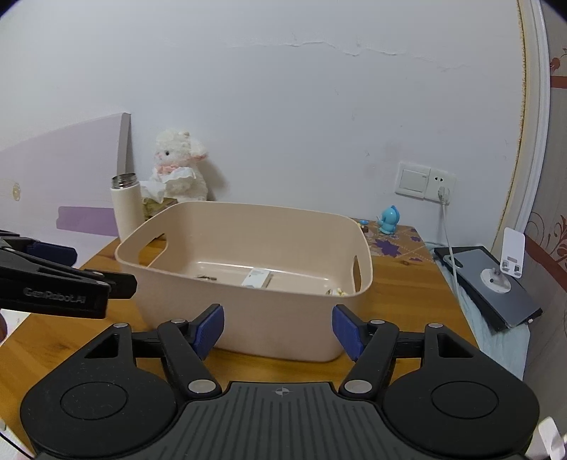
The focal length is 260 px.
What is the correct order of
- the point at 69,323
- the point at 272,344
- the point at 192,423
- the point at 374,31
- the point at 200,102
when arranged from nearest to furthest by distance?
1. the point at 192,423
2. the point at 272,344
3. the point at 69,323
4. the point at 374,31
5. the point at 200,102

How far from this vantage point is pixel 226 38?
1.683 ft

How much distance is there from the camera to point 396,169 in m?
0.630

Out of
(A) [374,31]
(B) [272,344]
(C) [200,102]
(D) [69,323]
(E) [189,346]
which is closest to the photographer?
(E) [189,346]

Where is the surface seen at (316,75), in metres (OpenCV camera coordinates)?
(0.079, -0.423, 0.544)

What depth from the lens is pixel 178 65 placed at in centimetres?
55.7

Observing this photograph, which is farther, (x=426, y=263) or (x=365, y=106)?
(x=365, y=106)

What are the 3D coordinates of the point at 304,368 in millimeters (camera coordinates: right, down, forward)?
(24, 143, 290)

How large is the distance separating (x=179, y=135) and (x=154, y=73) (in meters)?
0.249

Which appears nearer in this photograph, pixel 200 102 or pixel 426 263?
pixel 426 263

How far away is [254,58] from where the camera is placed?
1.764ft

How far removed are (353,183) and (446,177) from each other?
27.1 cm

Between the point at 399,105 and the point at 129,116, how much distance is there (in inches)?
30.29

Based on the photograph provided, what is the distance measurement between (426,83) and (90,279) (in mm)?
746

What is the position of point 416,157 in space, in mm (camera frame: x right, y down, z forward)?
(349, -238, 605)

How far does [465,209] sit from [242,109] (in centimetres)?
69.0

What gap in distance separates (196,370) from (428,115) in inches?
28.54

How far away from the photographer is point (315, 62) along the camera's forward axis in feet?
1.730

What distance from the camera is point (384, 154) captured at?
2.026 feet

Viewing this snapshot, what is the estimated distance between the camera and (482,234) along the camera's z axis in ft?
2.192

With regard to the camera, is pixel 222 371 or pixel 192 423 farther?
pixel 222 371

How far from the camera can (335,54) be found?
1.672ft

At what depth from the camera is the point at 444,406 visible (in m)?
0.044
